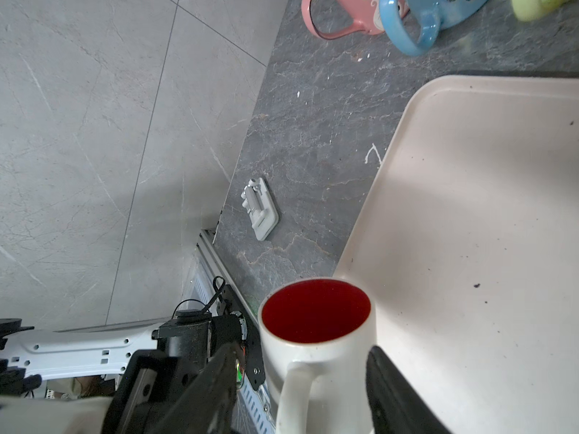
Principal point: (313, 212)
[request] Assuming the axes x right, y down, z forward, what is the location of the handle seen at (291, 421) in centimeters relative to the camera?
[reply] [-0.5, 9.4, 12.0]
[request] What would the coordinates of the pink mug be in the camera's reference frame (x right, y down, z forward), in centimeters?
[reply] [8.0, -23.0, 30.8]
